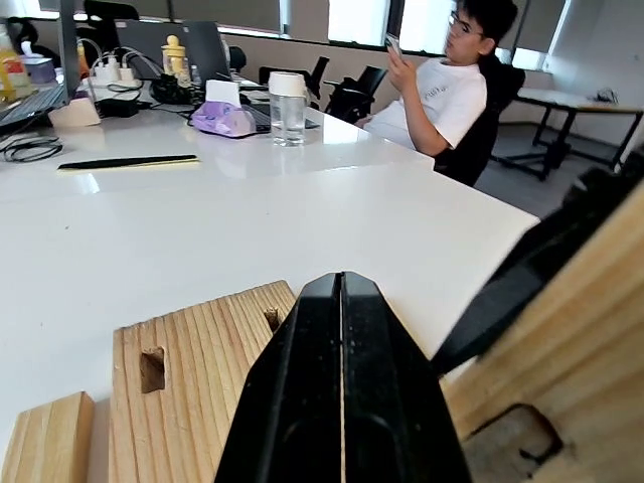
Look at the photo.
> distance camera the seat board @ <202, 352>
8.3 in
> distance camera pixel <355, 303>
3.1 in
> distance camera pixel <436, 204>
20.1 in
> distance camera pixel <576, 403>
2.5 in
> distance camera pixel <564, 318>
2.5 in
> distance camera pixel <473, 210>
19.8 in
